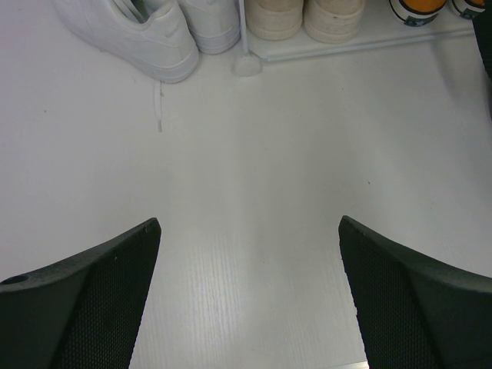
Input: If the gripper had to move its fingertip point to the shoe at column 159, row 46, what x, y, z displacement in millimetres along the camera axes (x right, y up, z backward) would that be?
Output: (-109, 189, -218)
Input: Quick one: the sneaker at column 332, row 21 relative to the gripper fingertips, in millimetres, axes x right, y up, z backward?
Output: (109, 232, -239)
